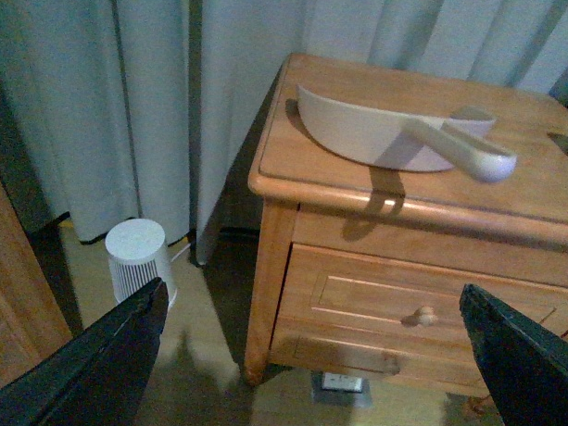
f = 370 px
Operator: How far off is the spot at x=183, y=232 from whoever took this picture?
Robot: ~870 mm.
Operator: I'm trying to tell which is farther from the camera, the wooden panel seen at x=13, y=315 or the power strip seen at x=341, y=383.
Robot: The power strip.
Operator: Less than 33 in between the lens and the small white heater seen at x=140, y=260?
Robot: Yes.
